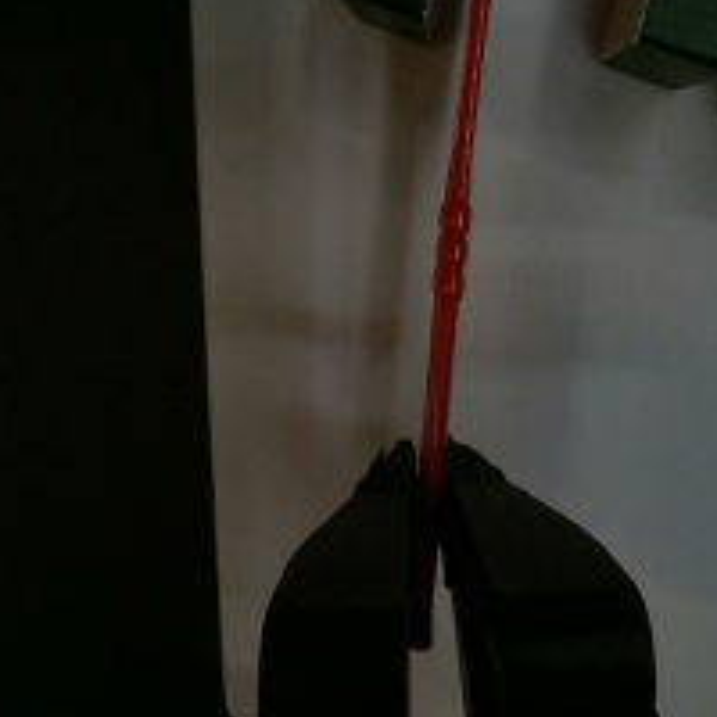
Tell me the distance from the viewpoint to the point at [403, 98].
0.142 m
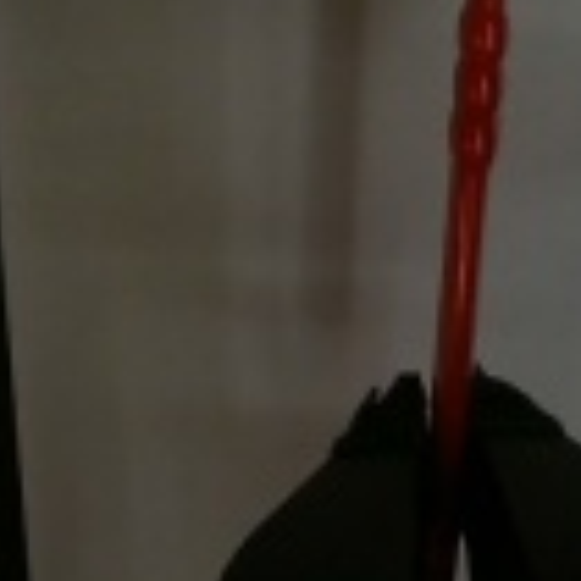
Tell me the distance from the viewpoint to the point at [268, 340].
0.187 m
